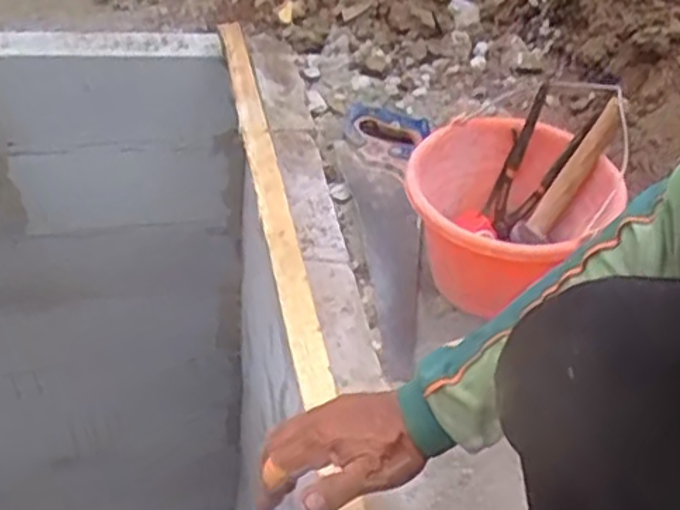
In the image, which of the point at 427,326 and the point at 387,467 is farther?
the point at 427,326

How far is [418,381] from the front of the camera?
63.1cm

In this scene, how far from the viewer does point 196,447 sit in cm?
208.3

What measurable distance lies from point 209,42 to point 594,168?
2.481 feet

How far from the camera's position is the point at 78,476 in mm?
2006

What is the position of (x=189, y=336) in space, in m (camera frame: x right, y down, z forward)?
(-0.330, 0.178, 1.817)

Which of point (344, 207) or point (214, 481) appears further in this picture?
point (214, 481)

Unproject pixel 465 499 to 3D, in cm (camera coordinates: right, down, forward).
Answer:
(12.7, 24.8, 83.3)

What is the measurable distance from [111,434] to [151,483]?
0.757 feet

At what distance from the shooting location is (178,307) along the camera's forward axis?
1777 millimetres

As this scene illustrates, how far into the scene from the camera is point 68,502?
6.699ft

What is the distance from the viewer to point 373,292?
103.3cm

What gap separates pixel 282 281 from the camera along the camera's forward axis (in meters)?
0.935

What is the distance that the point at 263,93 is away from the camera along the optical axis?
1273 mm

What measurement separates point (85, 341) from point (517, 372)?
1450mm

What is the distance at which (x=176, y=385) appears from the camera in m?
1.896

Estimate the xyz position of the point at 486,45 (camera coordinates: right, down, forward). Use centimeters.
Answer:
(25.6, -36.5, 143.4)

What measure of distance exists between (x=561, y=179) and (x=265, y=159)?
0.386m

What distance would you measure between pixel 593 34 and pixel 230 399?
118.6 cm

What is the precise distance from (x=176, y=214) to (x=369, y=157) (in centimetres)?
57.1

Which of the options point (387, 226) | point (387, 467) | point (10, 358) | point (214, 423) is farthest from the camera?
point (214, 423)

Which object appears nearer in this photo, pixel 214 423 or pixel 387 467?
pixel 387 467

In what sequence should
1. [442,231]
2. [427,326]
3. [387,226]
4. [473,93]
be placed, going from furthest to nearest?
1. [473,93]
2. [387,226]
3. [427,326]
4. [442,231]
